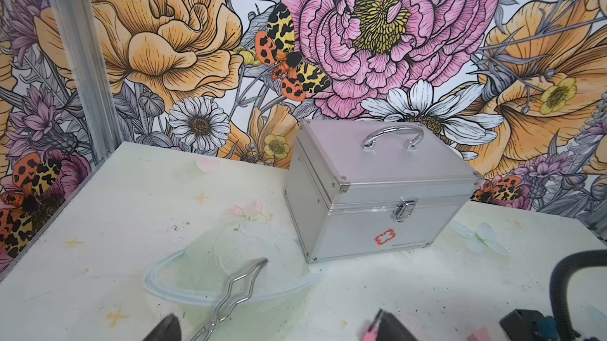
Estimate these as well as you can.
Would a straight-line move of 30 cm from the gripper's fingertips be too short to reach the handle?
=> yes
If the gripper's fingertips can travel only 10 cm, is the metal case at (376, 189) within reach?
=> no
